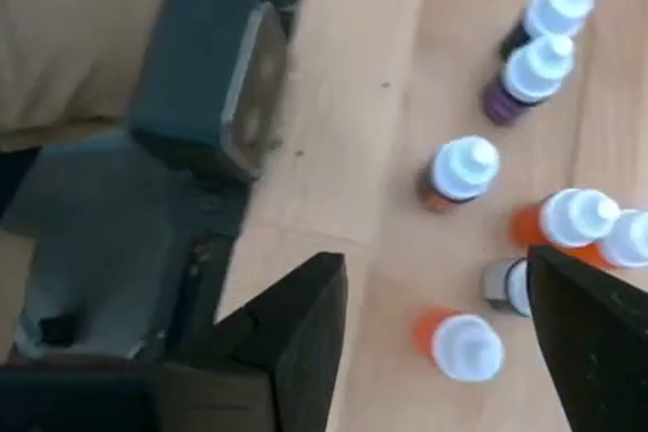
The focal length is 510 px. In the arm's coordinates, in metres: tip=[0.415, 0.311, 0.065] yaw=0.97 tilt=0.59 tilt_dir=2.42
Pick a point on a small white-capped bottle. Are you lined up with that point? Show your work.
Small white-capped bottle: at (461, 172)
Where the gripper would land: (405, 274)
Error right in the image ≈ 0.012 m
Error up in the image ≈ 0.027 m
Image right, in the arm's axes = (cos(yaw), sin(yaw)) = (cos(0.97), sin(0.97)) = (0.565, 0.825)
Image up, in the arm's axes = (-sin(yaw), cos(yaw)) = (-0.825, 0.565)
Move = error right * image right + error up * image up = 0.012 * (0.565, 0.825) + 0.027 * (-0.825, 0.565) = (-0.015, 0.025) m
New position = tip + move = (0.415, 0.311) + (-0.015, 0.025) = (0.400, 0.336) m
Distance to move = sqrt((-0.015)^2 + 0.025^2) = 0.029 m
Lined up (within 0.02 m)? 0.029 >= 0.02, so no
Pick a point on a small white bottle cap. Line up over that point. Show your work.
Small white bottle cap: at (468, 347)
Where the gripper would land: (405, 274)
Error right in the image ≈ 0.012 m
Error up in the image ≈ -0.020 m
Image right, in the arm's axes = (cos(yaw), sin(yaw)) = (cos(0.97), sin(0.97)) = (0.565, 0.825)
Image up, in the arm's axes = (-sin(yaw), cos(yaw)) = (-0.825, 0.565)
Move = error right * image right + error up * image up = 0.012 * (0.565, 0.825) + (-0.020) * (-0.825, 0.565) = (0.023, -0.001) m
New position = tip + move = (0.415, 0.311) + (0.023, -0.001) = (0.438, 0.310) m
Distance to move = sqrt(0.023^2 + (-0.001)^2) = 0.023 m
Lined up to begin with (within 0.02 m)? 0.023 >= 0.02, so no
